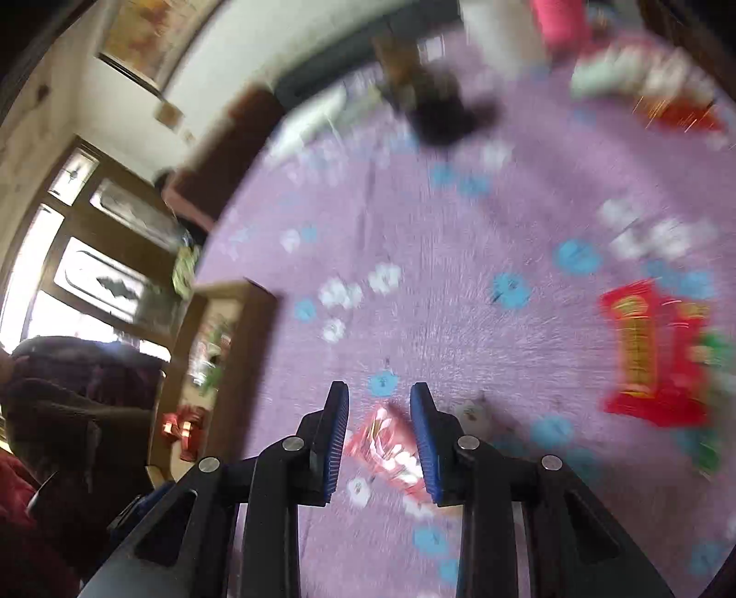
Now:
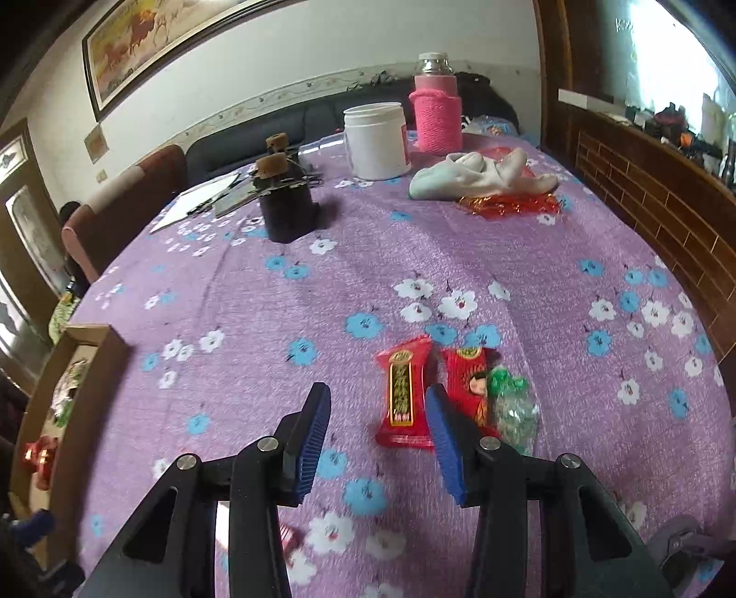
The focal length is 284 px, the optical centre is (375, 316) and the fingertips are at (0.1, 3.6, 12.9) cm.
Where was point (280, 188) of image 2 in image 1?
[423, 85]
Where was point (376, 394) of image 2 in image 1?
[604, 347]
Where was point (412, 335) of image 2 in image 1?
[633, 274]
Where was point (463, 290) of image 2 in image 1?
[678, 220]
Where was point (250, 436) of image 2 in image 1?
[456, 400]
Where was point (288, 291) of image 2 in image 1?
[471, 211]
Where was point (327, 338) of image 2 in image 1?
[540, 271]
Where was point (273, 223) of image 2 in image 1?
[422, 129]
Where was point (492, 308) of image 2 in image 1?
[709, 249]
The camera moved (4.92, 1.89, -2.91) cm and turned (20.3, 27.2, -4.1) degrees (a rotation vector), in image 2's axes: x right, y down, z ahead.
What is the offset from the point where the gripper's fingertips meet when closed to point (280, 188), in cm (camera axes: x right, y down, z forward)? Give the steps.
Same point in image 1: (423, 85)
Lens distortion: too large to triangulate
Depth: about 24.6 cm
Right of the camera: about -9.3 cm
Down from the camera: about -12.6 cm
Offset = (right, down, depth) - fingertips = (-9.3, -12.6, 24.6) - (0.1, 3.6, 12.9) = (-9.4, -16.2, 11.7) cm
Would the fingertips close on that exact spot? no
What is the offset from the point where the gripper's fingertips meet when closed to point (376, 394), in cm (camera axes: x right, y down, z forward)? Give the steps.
Same point in image 1: (604, 347)
Lens distortion: too large to triangulate
Depth: about 15.6 cm
Right of the camera = (x - centre x) * depth / focal length = (376 - 375) * 15.6 / 284 = 0.1 cm
Down from the camera = (y - centre y) * depth / focal length = (394 - 316) * 15.6 / 284 = 4.3 cm
Offset = (right, down, depth) - fingertips = (0.1, 4.3, 15.6) - (0.1, 3.6, 12.9) = (0.0, 0.7, 2.7) cm
Would the fingertips close on that exact spot? no
